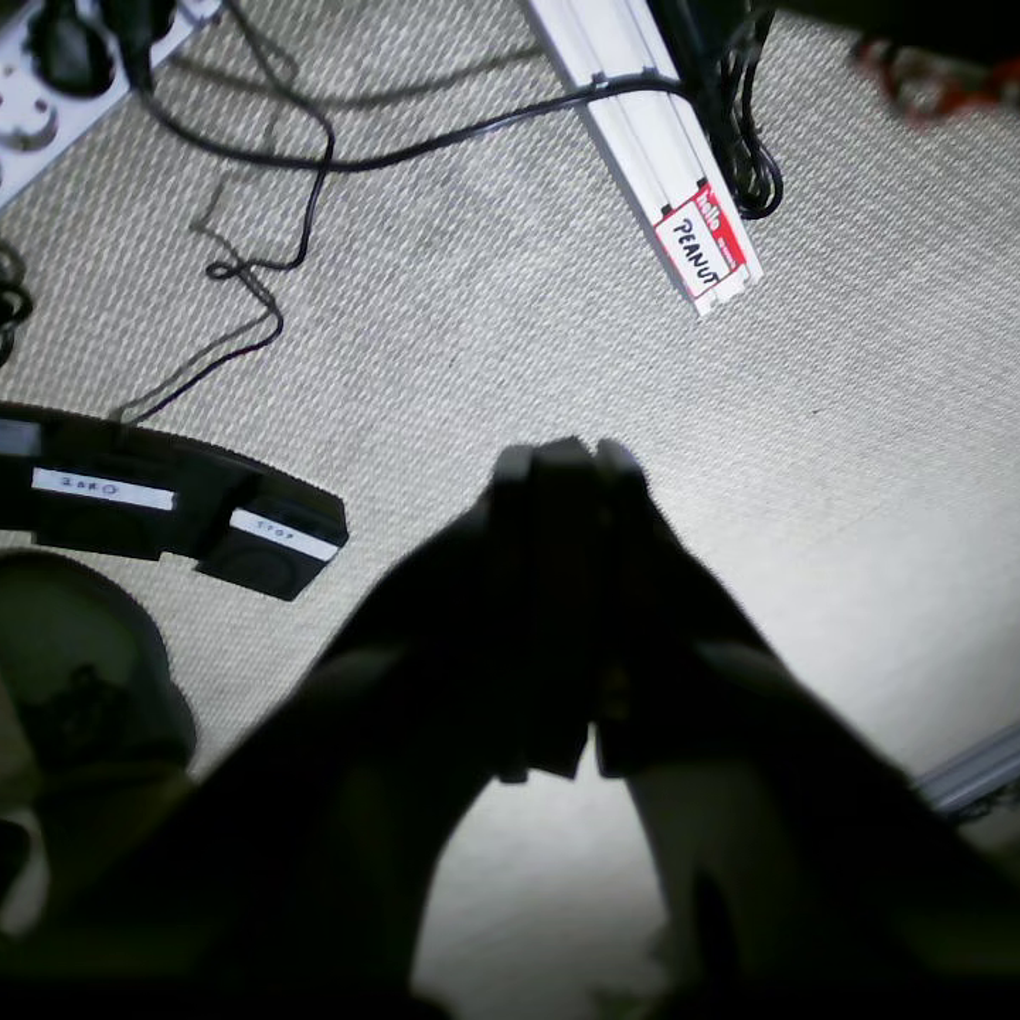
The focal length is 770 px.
true distance the shoe located at x=70, y=635 to the white power strip located at x=656, y=139 = 69.0 cm
more remote of the white power strip located at x=656, y=139 and the shoe located at x=70, y=635 = the shoe
max dimension of the shoe located at x=70, y=635 = 23.7 cm
